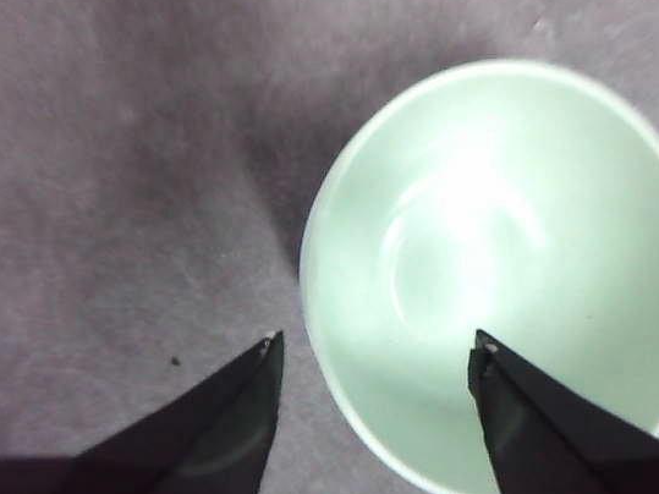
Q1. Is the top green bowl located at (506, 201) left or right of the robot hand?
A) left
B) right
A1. B)

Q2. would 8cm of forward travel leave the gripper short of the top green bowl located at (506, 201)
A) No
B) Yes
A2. B)

